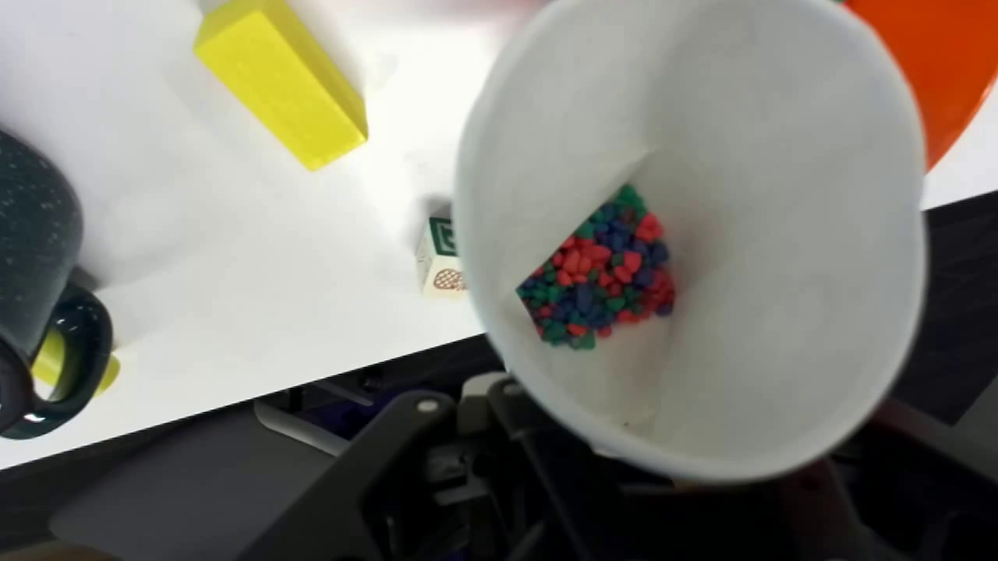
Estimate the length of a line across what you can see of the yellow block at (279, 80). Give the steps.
Actual span: about 3.7 cm
Edges: (249, 110), (318, 42)
Span in the image = sqrt((318 - 249)^2 + (110 - 42)^2) = 97 px
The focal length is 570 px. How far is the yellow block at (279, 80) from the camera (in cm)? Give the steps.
Distance from the camera = focal length * actual span / span in the image = 570 * 3.7 / 97 = 21.7 cm
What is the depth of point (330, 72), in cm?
22.3
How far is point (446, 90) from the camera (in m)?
0.252
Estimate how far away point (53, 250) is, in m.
0.225
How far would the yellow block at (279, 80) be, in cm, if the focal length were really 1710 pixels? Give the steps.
Distance from the camera = focal length * actual span / span in the image = 1710 * 3.7 / 97 = 65.2 cm
